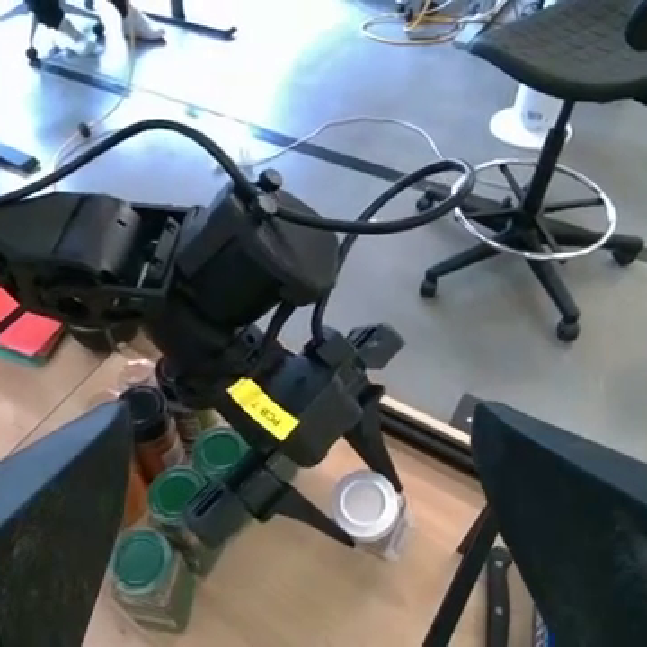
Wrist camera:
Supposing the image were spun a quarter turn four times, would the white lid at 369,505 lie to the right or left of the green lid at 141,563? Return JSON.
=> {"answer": "right"}
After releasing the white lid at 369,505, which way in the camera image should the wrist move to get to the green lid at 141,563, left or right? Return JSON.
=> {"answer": "left"}
